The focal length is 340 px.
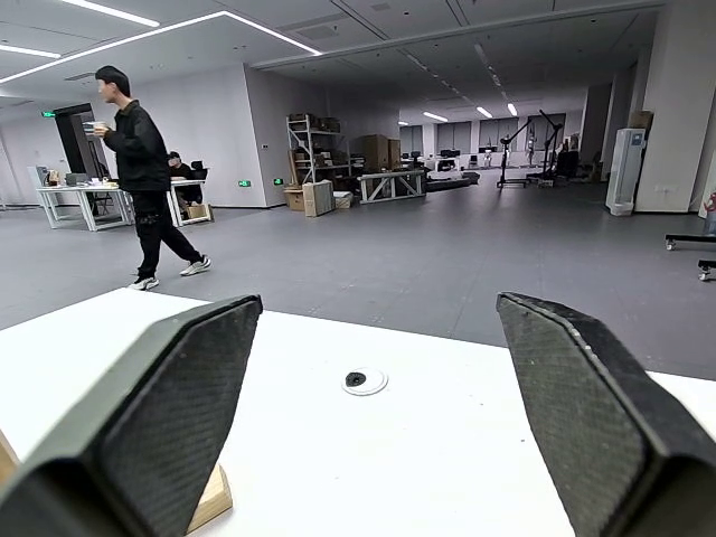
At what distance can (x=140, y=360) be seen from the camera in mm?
62

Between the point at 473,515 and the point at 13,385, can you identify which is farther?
the point at 13,385

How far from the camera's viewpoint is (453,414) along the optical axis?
1.205ft

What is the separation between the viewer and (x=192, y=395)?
0.225ft

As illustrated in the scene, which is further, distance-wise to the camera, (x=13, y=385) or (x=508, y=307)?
(x=13, y=385)

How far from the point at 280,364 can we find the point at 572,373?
454 mm

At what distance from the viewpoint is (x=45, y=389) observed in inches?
17.77

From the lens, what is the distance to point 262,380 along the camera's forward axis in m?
0.44

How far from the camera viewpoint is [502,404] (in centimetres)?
37.7

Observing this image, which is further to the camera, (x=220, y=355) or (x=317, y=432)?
(x=317, y=432)

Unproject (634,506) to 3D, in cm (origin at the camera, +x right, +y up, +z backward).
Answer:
(4.0, -3.3, -5.0)

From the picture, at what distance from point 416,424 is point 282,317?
1.135 feet

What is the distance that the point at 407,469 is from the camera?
308 millimetres

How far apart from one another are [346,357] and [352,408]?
0.350 feet

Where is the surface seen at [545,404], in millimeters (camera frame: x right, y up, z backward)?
(40, -27, -77)

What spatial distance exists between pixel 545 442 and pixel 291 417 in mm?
344

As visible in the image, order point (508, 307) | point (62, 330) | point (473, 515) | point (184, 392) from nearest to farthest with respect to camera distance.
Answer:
point (184, 392) → point (508, 307) → point (473, 515) → point (62, 330)

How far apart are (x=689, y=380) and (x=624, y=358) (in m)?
0.47

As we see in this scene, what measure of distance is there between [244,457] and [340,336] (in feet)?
0.78

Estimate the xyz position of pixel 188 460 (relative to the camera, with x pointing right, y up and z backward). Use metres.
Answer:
(-0.035, -0.034, -0.066)

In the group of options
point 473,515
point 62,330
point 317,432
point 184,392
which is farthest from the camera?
point 62,330

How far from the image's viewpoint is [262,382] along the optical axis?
44.1 centimetres

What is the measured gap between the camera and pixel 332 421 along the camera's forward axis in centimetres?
36.9
